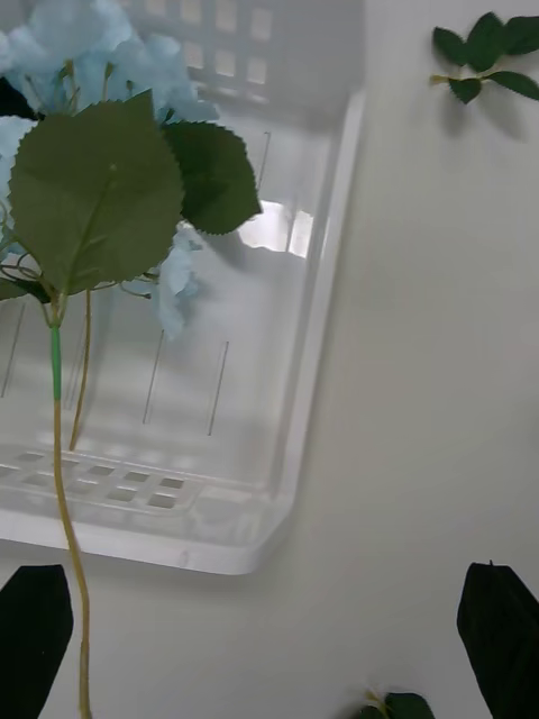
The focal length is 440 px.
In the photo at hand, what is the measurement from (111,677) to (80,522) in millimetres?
190

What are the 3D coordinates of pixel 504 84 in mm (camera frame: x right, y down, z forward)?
(202, -234, 370)

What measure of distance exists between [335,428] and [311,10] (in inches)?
11.74

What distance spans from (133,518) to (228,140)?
0.789 feet

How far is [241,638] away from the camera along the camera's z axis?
0.341 metres

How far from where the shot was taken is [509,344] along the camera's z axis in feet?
1.243

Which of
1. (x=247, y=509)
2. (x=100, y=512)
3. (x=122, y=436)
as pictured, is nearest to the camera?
(x=100, y=512)

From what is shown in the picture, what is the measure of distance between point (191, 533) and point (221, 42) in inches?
13.35

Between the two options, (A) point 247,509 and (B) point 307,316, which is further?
(B) point 307,316

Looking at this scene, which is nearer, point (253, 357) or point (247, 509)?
point (247, 509)

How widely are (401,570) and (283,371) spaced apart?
7.42 inches

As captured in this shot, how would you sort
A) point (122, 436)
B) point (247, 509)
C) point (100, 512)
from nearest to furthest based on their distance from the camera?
point (100, 512) < point (247, 509) < point (122, 436)

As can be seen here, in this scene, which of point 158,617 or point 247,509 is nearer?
point 247,509

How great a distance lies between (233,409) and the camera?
34.3 cm

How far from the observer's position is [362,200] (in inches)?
14.87

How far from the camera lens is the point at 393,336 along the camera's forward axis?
0.370m

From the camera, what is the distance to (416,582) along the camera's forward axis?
1.167 ft

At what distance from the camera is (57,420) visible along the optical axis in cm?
30.8

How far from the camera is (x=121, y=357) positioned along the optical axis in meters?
0.339

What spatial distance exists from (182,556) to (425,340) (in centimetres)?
25.8

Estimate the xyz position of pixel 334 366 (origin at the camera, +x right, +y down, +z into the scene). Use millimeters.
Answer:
(55, 6, 364)

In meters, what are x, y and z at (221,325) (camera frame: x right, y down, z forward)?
(-0.036, -0.027, 0.348)

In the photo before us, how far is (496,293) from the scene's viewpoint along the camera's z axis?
15.02 inches
